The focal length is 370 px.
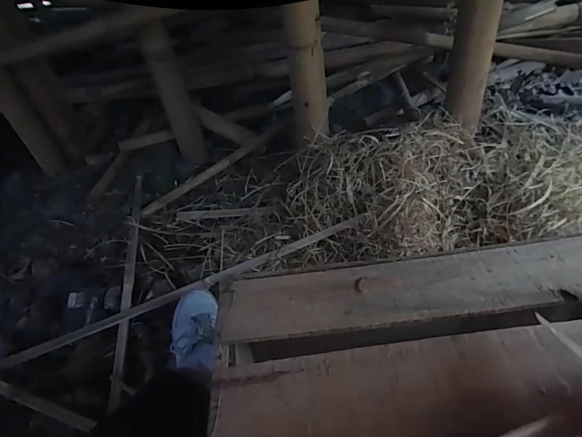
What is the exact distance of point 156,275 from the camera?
954 mm

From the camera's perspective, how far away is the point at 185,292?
85.6cm

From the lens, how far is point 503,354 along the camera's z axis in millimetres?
356

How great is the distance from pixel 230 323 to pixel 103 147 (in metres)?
1.237

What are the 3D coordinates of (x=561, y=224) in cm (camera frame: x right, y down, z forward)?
(59.6, 1.3, 81.7)

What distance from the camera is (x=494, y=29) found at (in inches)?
36.44

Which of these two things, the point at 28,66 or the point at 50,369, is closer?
the point at 50,369

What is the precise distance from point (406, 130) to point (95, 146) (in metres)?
1.101

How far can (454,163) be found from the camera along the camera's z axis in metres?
1.010

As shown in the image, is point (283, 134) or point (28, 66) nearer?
point (28, 66)

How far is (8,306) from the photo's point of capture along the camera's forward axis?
0.926m

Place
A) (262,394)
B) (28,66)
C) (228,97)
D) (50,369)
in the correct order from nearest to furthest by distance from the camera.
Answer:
(262,394) < (50,369) < (28,66) < (228,97)

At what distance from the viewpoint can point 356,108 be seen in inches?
59.29

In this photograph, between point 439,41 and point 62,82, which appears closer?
point 439,41

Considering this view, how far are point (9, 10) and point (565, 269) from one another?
142.1 centimetres

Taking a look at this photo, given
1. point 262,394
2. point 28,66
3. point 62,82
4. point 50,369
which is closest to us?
point 262,394

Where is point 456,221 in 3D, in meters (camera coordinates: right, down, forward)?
(0.406, 0.007, 0.909)

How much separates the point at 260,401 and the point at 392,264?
0.229 m

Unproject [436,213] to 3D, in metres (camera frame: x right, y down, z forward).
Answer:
(0.351, -0.012, 0.894)

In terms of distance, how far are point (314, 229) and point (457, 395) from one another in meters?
0.661

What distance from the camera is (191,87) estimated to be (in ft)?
4.957

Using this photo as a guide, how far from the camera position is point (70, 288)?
908mm

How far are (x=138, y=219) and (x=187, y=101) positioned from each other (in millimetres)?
414
